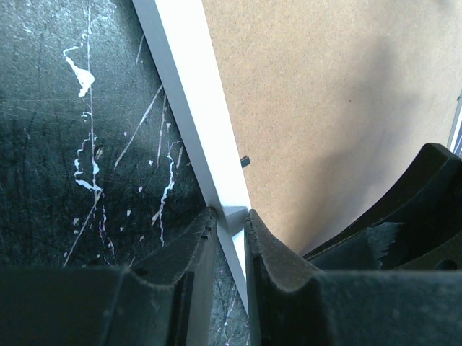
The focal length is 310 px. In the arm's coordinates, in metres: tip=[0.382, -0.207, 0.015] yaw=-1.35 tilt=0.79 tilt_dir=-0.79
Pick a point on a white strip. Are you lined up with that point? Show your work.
White strip: at (173, 19)
Spot straight below the gripper: (227, 213)
Gap right in the image ≈ -0.022 m
Gap up in the image ≈ 0.084 m
Image right, in the arm's axes = (cos(yaw), sin(yaw)) = (cos(-1.35), sin(-1.35)) = (0.219, -0.976)
Image up, in the arm's axes = (-sin(yaw), cos(yaw)) = (0.976, 0.219)
Move = gap right × image right + gap up × image up = -0.022 × (0.219, -0.976) + 0.084 × (0.976, 0.219) = (0.077, 0.040) m
Target = tip + move = (0.382, -0.207) + (0.077, 0.040) = (0.459, -0.167) m
Length of the move = √(0.077² + 0.040²) = 0.087 m
Lined up (within 0.02 m)? 0.087 ≥ 0.02, so no
